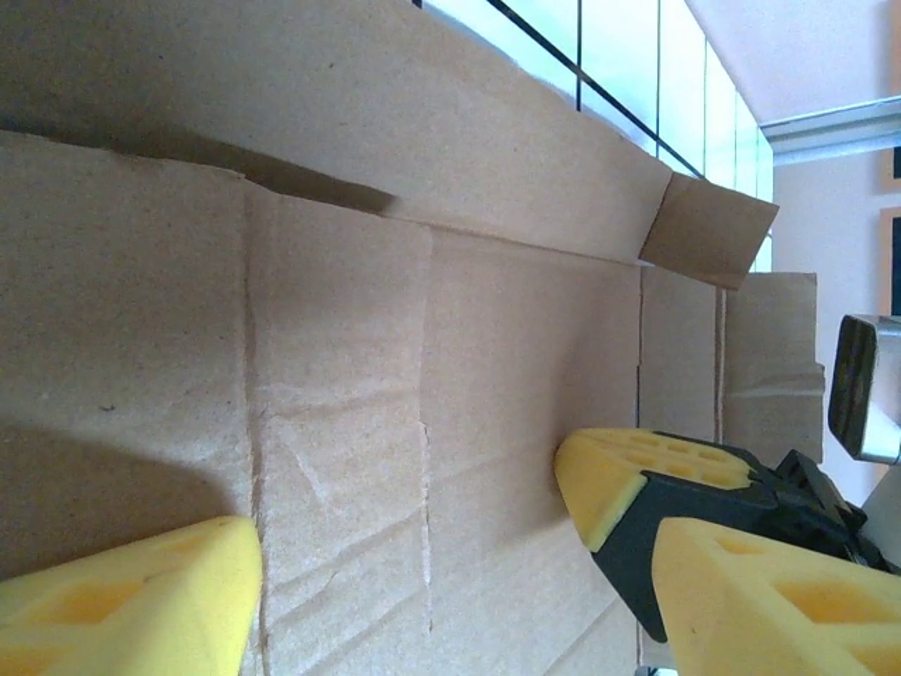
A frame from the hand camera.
If the end effector should aim straight at the brown corrugated paper box near (x=345, y=345), what in-plane move is needed, in cm? Answer in JSON. Positive means right and down.
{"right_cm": -2.4, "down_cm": -1.8}
From the tips of the fingers, how far forward along the approach axis is the brown corrugated paper box near (x=345, y=345), in cm? Answer in JSON.
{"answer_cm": 3.9}
